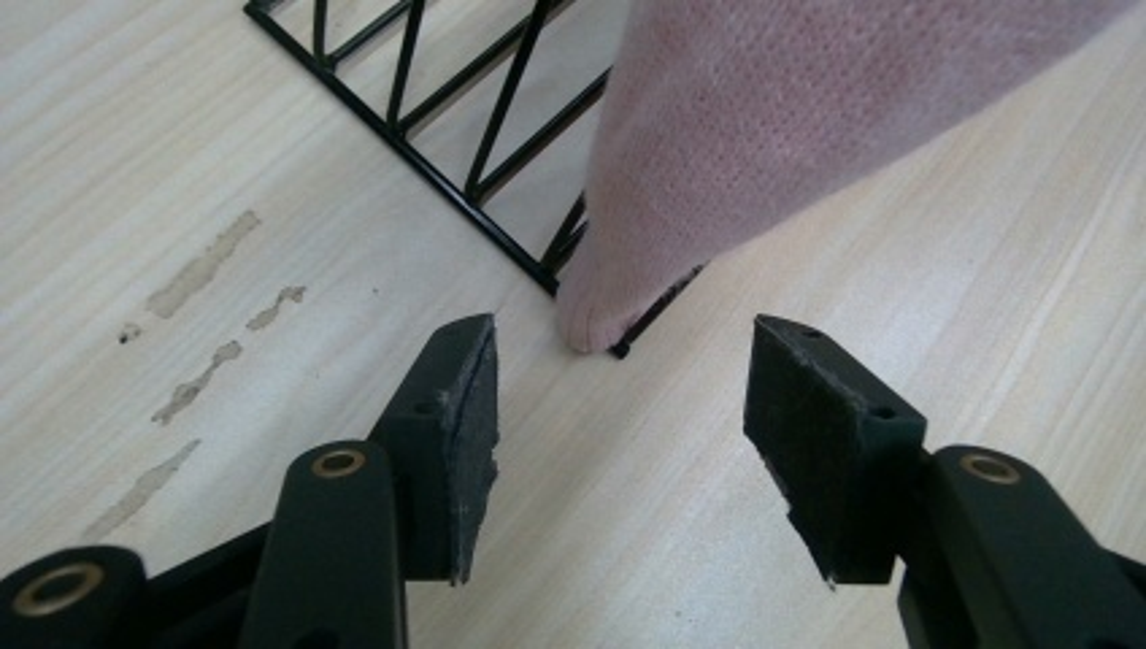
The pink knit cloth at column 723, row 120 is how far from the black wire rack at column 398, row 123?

132 millimeters

